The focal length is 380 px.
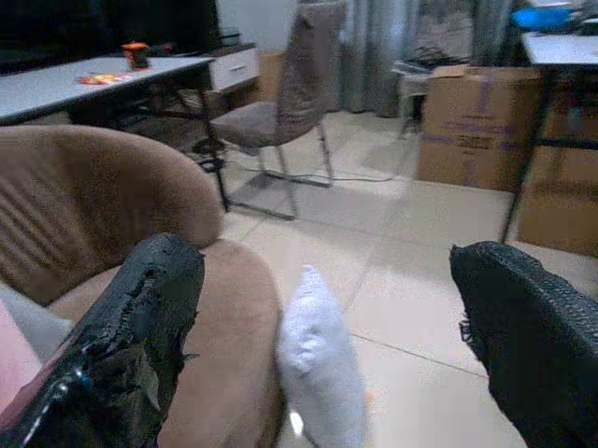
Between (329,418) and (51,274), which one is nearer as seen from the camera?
(329,418)

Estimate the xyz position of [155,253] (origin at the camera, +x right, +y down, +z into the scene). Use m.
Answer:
(-0.032, 0.007, 0.085)

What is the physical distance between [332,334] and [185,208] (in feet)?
1.505

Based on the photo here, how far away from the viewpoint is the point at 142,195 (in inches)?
35.61

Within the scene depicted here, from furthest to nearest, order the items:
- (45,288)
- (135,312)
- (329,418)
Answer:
(45,288)
(329,418)
(135,312)

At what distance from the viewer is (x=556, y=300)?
0.224ft

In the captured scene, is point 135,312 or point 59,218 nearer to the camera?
point 135,312

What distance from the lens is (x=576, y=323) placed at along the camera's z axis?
2.48 inches

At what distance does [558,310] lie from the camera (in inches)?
2.64

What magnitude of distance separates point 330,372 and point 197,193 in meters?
0.514

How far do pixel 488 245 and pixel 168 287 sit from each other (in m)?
0.073

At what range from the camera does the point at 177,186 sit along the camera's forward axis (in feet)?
2.975

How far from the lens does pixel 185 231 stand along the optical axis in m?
0.934

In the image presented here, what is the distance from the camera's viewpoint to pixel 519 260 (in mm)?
80

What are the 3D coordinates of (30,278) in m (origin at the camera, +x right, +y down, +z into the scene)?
(-0.588, 0.129, 0.836)

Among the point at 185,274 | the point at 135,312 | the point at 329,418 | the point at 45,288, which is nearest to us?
the point at 135,312

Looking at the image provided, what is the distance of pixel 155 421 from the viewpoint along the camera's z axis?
0.071 metres

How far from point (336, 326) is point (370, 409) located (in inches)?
13.48

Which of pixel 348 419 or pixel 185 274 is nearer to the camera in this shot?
pixel 185 274

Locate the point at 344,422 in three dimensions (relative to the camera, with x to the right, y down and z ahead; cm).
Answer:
(9.2, 40.2, 75.5)

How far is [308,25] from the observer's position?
1.307 meters

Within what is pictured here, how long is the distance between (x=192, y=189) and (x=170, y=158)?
0.307 feet

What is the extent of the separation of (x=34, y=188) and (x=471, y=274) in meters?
0.986
